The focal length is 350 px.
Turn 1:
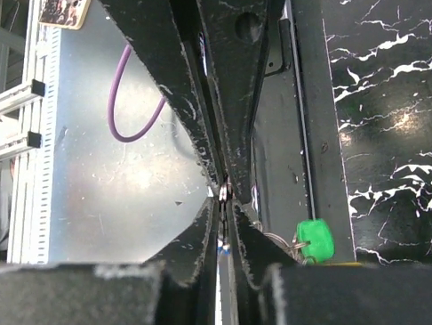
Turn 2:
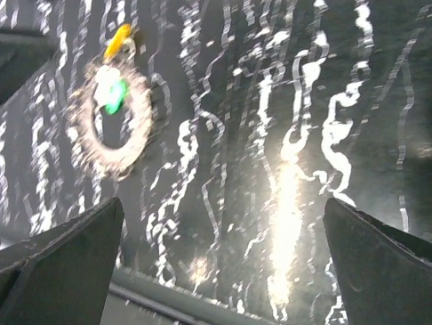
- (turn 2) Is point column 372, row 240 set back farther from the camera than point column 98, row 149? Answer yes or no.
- no
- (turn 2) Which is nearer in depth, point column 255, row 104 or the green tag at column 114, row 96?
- point column 255, row 104
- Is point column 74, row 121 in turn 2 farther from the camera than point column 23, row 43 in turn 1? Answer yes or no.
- no
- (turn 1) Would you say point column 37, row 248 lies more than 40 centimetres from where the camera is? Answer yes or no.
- yes
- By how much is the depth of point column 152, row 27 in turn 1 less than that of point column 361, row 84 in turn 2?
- 19.9 centimetres
